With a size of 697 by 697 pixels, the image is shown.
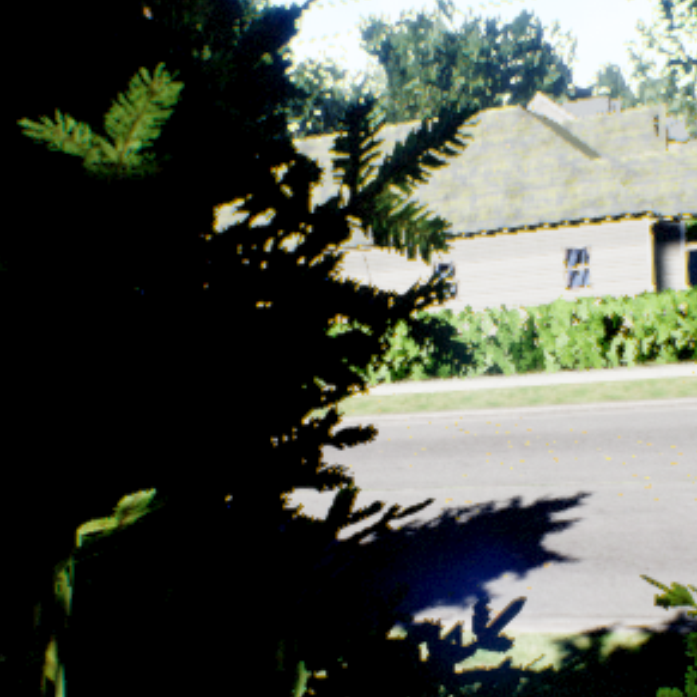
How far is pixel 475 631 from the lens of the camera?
3.90 metres

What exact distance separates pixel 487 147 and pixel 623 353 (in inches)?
571

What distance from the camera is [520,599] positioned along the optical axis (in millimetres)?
3953

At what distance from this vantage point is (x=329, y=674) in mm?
4032

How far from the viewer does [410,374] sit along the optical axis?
72.7 feet

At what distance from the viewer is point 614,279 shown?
26933mm

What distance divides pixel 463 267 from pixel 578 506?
62.5ft

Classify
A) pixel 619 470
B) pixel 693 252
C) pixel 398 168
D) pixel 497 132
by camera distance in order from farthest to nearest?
1. pixel 693 252
2. pixel 497 132
3. pixel 619 470
4. pixel 398 168

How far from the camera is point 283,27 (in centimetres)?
253

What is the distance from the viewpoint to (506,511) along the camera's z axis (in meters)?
11.2

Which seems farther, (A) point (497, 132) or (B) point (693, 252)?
(B) point (693, 252)

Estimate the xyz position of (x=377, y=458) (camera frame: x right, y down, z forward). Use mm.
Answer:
(624, 2183, 14957)

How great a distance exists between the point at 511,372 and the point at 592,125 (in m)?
25.0

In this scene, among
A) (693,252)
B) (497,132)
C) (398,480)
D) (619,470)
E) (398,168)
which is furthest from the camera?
(693,252)

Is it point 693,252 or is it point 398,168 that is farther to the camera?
point 693,252

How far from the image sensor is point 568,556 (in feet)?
30.6

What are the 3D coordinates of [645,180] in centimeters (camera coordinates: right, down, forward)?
(1075, -598, 2726)

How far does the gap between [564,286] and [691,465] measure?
16.8 meters

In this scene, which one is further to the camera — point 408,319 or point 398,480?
point 398,480

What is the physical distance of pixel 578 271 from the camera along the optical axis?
90.9 ft

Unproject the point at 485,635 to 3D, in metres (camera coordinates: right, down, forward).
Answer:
(0.74, 1.56, 3.93)

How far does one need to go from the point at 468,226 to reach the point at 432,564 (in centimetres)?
2045

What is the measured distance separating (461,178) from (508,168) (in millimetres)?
1890
